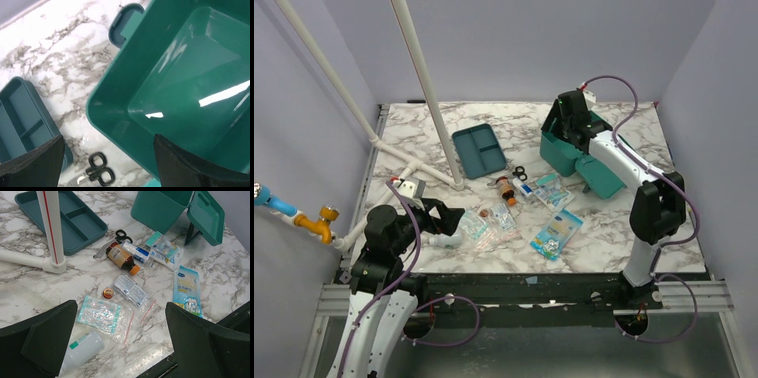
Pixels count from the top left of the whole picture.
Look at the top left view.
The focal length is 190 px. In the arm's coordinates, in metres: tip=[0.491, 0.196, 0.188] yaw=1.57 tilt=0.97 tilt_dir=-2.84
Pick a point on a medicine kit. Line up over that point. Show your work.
Medicine kit: pixel (186, 80)
Going straight down, the gripper lands at: (152, 130)
Gap right in the picture ≈ 0.053 m
Gap up in the picture ≈ 0.075 m
Picture right, in the arm's axes = (cos(yaw), sin(yaw)) = (cos(1.57), sin(1.57)) = (0.001, 1.000)
Picture up, in the arm's axes = (-sin(yaw), cos(yaw)) = (-1.000, 0.001)
Move = gap right × picture right + gap up × picture up = 0.053 × (0.001, 1.000) + 0.075 × (-1.000, 0.001) = (-0.075, 0.053) m
Target = tip + move = (0.491, 0.196) + (-0.075, 0.053) = (0.416, 0.249) m
Length of the move = √((-0.075)² + 0.053²) = 0.092 m
Lined up before the move (within 0.02 m)? 0.092 ≥ 0.02, so no
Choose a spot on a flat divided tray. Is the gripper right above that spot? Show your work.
Flat divided tray: pixel (15, 119)
Going straight down, the gripper lands at: (152, 130)
Gap right in the picture ≈ -0.289 m
Gap up in the picture ≈ 0.021 m
Picture right, in the arm's axes = (cos(yaw), sin(yaw)) = (cos(1.57), sin(1.57)) = (0.001, 1.000)
Picture up, in the arm's axes = (-sin(yaw), cos(yaw)) = (-1.000, 0.001)
Move = gap right × picture right + gap up × picture up = -0.289 × (0.001, 1.000) + 0.021 × (-1.000, 0.001) = (-0.021, -0.289) m
Target = tip + move = (0.491, 0.196) + (-0.021, -0.289) = (0.470, -0.093) m
Length of the move = √((-0.021)² + (-0.289)²) = 0.290 m
Lined up (within 0.02 m)? 0.290 ≥ 0.02, so no
